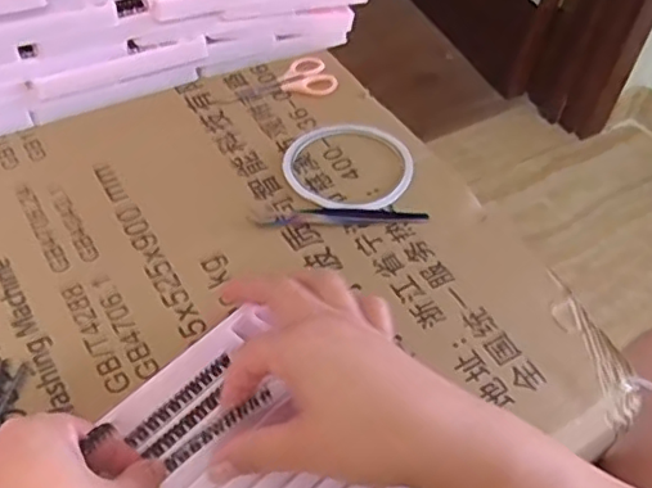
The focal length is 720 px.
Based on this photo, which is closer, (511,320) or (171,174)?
(511,320)

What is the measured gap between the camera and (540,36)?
1434mm

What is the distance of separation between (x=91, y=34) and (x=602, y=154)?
120.5 centimetres

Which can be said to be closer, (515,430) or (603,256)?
(515,430)

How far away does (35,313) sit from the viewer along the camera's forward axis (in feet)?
1.450

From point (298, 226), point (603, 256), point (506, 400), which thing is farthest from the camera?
point (603, 256)

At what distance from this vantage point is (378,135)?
561 mm

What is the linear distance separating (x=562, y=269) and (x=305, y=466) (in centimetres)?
105.3

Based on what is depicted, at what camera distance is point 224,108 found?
22.80 inches

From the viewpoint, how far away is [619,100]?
1504mm

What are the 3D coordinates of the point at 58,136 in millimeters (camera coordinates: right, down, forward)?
(-200, -80, 544)

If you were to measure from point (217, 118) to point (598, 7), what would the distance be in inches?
41.18

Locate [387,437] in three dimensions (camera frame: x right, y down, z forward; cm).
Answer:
(2.8, 8.7, 32.1)

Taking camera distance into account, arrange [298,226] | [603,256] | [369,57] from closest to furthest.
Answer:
1. [298,226]
2. [603,256]
3. [369,57]

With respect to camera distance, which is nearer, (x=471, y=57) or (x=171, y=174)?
(x=171, y=174)

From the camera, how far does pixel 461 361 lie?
43.6 cm

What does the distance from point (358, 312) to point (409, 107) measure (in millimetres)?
1301

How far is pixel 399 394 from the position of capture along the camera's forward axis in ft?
1.075

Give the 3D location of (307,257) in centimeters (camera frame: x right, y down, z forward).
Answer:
(-1.2, 0.9, 48.3)

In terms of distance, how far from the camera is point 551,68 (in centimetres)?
146.5

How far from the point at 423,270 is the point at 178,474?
206 mm

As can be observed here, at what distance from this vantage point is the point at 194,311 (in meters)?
0.451

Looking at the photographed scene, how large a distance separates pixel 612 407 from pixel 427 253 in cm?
15.1
